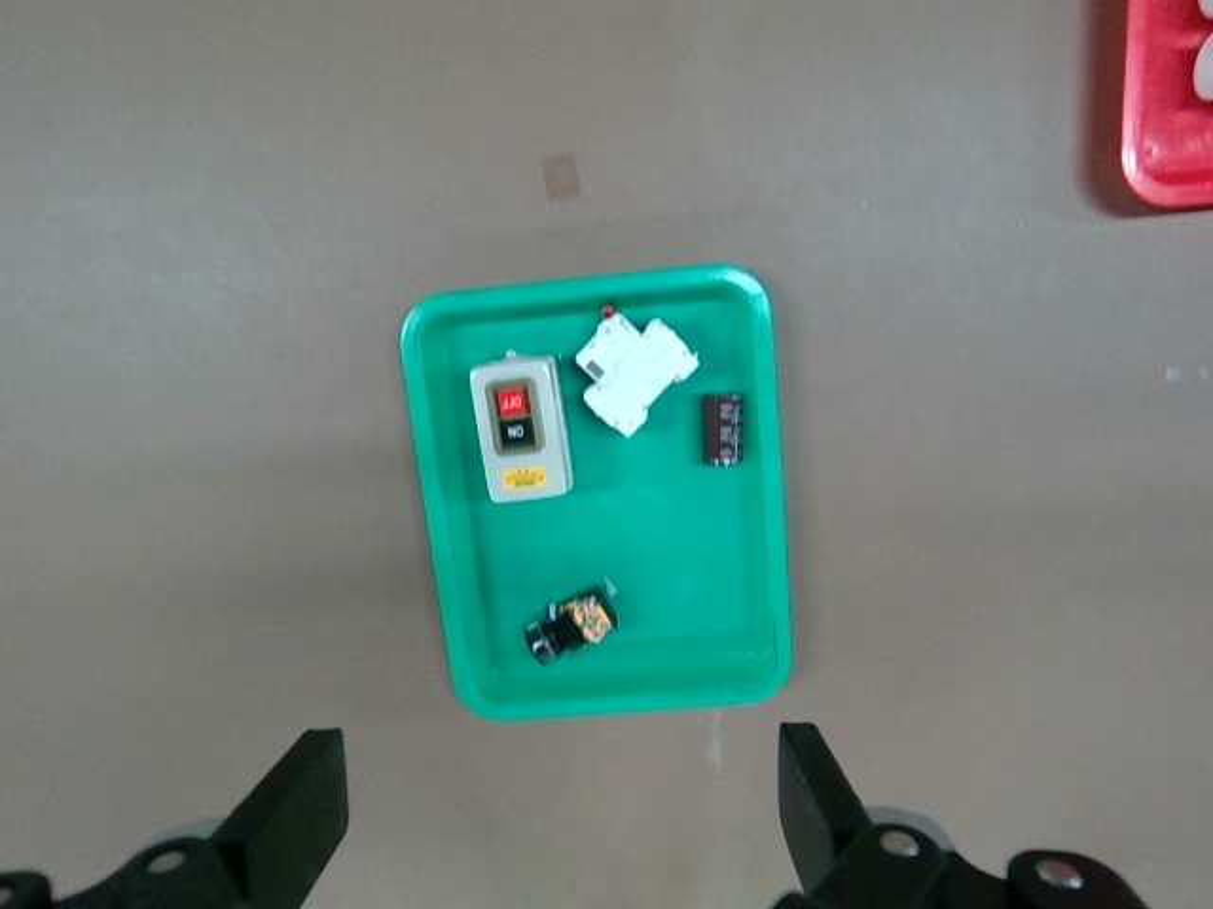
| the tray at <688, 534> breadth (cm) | 27 |
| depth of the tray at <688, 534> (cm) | 57 |
